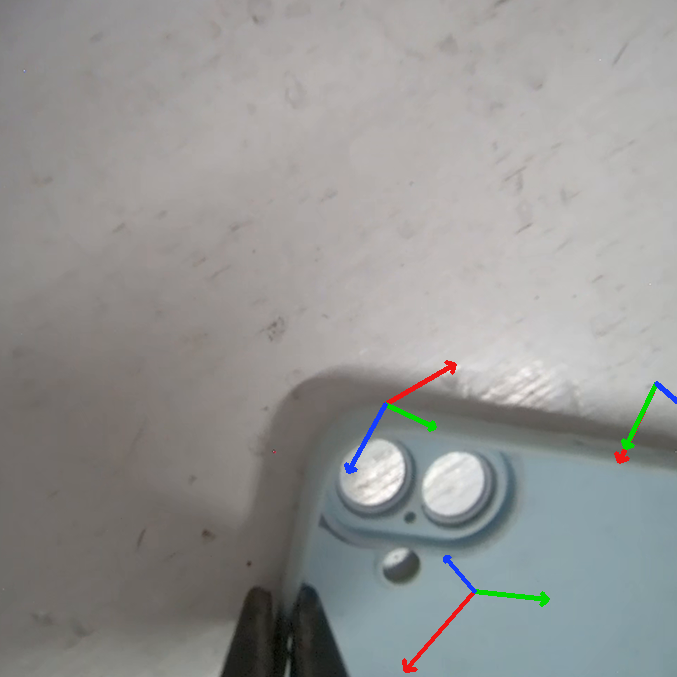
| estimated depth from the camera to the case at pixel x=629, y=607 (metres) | 0.10 |
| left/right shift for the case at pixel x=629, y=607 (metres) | right by 0.08 |
